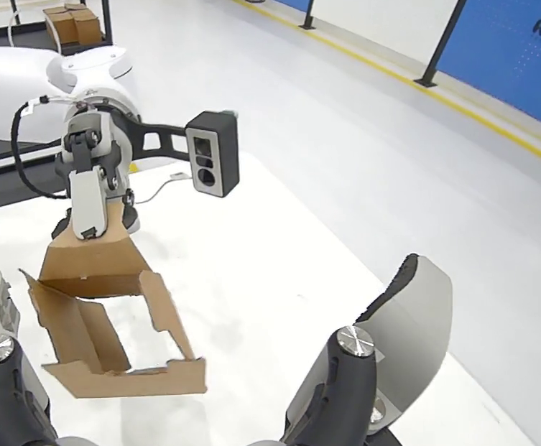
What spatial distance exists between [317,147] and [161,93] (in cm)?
109.7

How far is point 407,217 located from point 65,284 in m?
1.781

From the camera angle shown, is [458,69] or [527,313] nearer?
[527,313]

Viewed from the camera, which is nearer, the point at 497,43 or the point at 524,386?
the point at 524,386

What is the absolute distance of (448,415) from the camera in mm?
465

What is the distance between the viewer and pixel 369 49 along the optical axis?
10.909ft

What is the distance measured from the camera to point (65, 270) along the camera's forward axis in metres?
0.202

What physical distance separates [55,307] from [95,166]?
98mm

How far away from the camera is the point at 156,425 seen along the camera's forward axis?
369 millimetres

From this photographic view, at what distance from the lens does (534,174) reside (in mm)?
2321

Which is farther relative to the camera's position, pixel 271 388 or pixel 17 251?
pixel 17 251

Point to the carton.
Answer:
(89, 329)

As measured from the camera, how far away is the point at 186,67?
103.43 inches

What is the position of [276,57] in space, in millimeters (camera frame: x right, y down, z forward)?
(15, -1363, 3013)

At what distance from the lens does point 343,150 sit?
214.3 centimetres

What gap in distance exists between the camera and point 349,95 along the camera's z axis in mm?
2665

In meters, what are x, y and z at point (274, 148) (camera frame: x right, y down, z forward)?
(-0.010, -0.409, 2.048)

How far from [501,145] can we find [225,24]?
2566 mm
